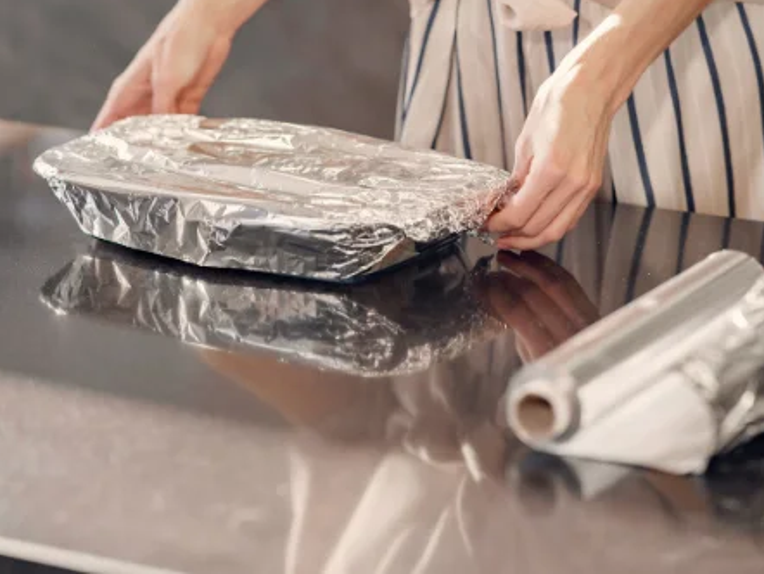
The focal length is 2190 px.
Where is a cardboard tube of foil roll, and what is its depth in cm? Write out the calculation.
Pixel: (624, 350)
Endpoints: (512, 429), (754, 260)
Size in pixels = sqrt((754 - 512)^2 + (429 - 260)^2) = 295 px
Actual size: about 18.6 cm
Depth = focal length * actual size / size in pixels = 2190 * 18.6 / 295 = 138.1 cm
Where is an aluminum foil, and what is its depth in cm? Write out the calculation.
Pixel: (267, 196)
Endpoints: (35, 168), (491, 210)
Size in pixels = sqrt((491 - 35)^2 + (210 - 168)^2) = 458 px
Actual size: about 34.8 cm
Depth = focal length * actual size / size in pixels = 2190 * 34.8 / 458 = 166.4 cm
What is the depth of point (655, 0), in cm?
183.3
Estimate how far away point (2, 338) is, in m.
1.517
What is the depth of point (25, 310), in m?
1.567
